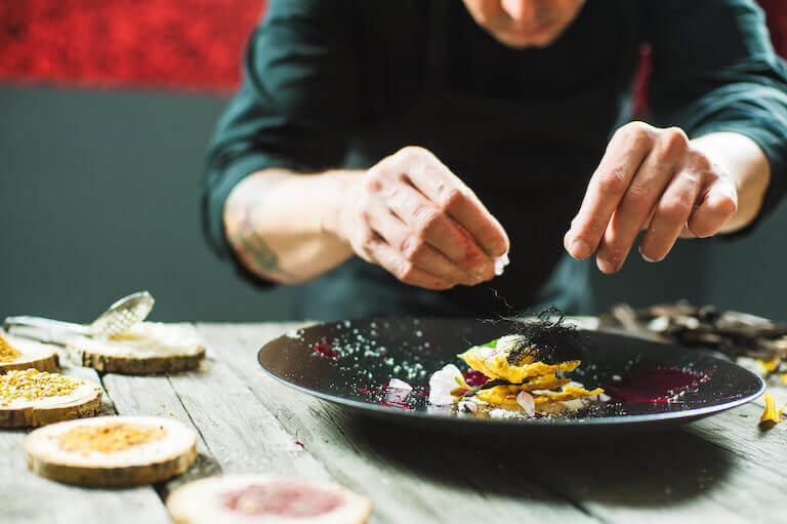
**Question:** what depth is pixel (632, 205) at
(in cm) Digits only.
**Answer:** 72.8

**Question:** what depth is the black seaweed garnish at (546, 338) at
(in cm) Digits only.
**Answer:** 72.0

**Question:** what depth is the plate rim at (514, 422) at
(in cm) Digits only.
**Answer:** 56.2

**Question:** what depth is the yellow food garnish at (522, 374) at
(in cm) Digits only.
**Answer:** 68.6

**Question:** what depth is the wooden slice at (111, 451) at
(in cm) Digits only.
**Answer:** 58.8

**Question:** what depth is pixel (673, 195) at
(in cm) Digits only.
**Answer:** 73.2

